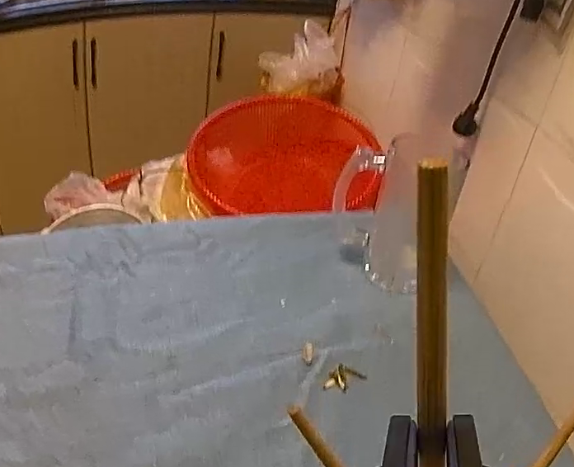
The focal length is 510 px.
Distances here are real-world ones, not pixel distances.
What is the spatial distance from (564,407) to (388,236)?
1.026 feet

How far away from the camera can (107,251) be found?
542mm

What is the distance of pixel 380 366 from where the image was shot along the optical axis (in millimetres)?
443

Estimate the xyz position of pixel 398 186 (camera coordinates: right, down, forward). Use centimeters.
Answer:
(10.5, -4.5, 47.5)

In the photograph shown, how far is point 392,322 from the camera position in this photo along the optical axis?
0.491m

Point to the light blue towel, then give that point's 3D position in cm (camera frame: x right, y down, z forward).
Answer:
(107,328), at (-17.4, 8.2, 45.4)

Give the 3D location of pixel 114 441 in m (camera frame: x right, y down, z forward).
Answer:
(-0.146, 0.154, 0.363)

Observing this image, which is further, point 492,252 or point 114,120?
point 114,120

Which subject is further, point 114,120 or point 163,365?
point 114,120

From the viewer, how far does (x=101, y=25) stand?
126.5 cm

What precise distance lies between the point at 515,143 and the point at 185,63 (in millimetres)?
1044

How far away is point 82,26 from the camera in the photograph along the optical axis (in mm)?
1252

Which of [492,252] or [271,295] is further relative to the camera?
[492,252]

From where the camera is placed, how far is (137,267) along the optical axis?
1.721 feet

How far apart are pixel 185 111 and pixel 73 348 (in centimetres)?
114.6

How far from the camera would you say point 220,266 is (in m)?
0.535

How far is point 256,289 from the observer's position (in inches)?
20.17

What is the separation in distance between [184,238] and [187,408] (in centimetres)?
22.2
